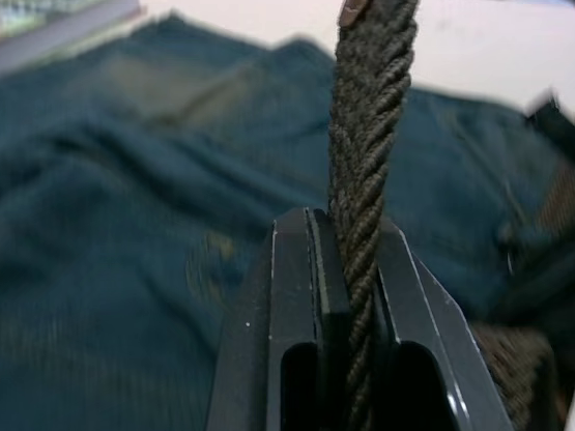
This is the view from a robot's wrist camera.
(1) how far is it the spot at [220, 287] to the dark brown braided belt near [370, 106]
1) 32.0 cm
2) 22.1 cm
3) 15.3 cm
4) 46.3 cm
Solution: 3)
(2) Is the dark brown braided belt near [370, 106] more distant from the camera than 4 cm?
1) Yes
2) No
Solution: 1)
(3) Need depth of the spot at [254, 280] from the camera.
1) 6.7 cm
2) 3.1 cm
Solution: 1)
(4) Guess how far the spot at [179, 340] is from the lens.
1) 18.3 cm
2) 31.9 cm
Solution: 1)
(5) Which of the two, the spot at [77, 241] or the spot at [47, 321], is further from the camera?
1) the spot at [77, 241]
2) the spot at [47, 321]
Solution: 1)
(6) Looking at this photo, is the spot at [352, 77] or the spot at [220, 287] farther from where the picture was taken?
1) the spot at [352, 77]
2) the spot at [220, 287]
Solution: 2)
(7) Give me the depth of the spot at [17, 159].
1) 23.9 cm
2) 14.7 cm
3) 9.1 cm
Solution: 1)
(8) What's the length of the vector from the spot at [17, 159] to the spot at [254, 280]?
1) 39.3 cm
2) 23.3 cm
3) 111.8 cm
4) 66.3 cm
Solution: 2)
